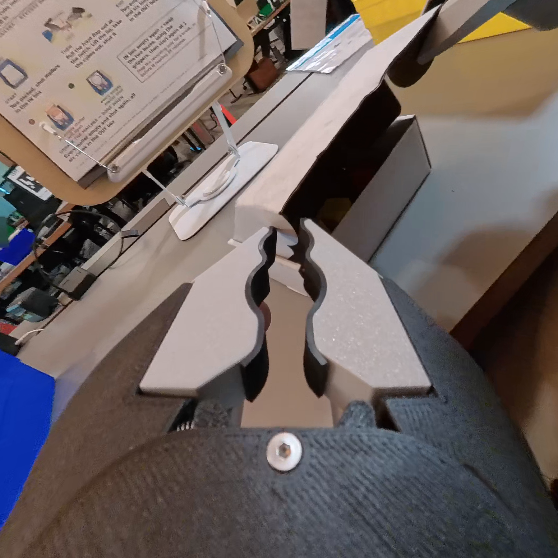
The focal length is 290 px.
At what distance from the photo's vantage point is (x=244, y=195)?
0.529 feet

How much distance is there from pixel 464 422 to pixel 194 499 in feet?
0.170

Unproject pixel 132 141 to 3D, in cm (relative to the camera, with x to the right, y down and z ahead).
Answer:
(-18.7, -17.9, 36.5)

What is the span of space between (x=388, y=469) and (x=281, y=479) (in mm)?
18

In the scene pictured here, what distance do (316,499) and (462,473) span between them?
0.025 metres

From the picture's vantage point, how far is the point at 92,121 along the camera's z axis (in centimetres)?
35.2

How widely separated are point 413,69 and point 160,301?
36.9cm

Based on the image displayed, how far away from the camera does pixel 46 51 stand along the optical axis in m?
0.334

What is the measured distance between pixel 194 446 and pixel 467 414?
0.178 ft

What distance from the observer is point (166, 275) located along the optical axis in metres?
0.432

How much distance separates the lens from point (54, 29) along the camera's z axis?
33.2 cm

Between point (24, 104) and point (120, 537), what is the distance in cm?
47.6

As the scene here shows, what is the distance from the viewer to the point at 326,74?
1.832 ft

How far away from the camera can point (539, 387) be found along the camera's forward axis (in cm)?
19.3

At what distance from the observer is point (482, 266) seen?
17.4cm

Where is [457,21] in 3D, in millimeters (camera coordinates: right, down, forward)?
(94, -136, 137)

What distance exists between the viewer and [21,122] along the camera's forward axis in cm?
34.3

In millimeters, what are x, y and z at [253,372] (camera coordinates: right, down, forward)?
(-6, 22, 74)
